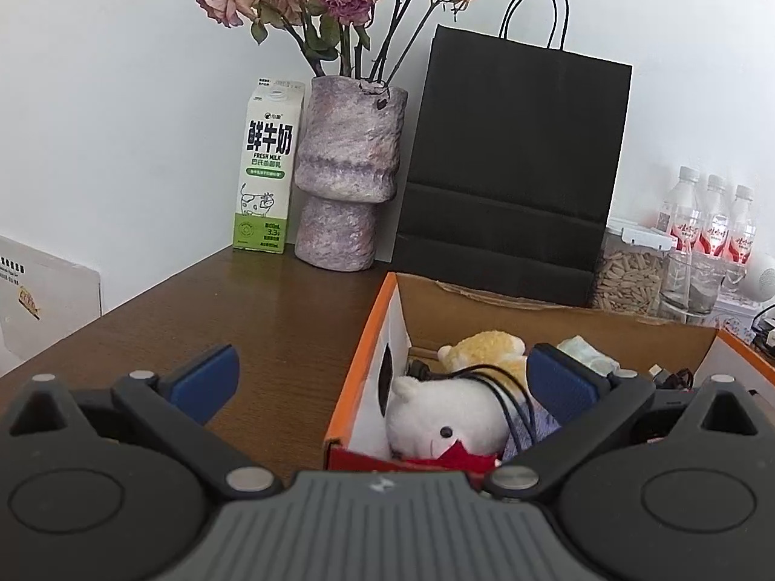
how big is the milk carton lengthwise
I need it in cm.
23.4

What's the camera depth reading for the red cardboard box? I need it in cm.
38.1

Distance between the yellow plush located at <496, 348> and the red cardboard box located at <418, 315> please
I need it in cm.
9.2

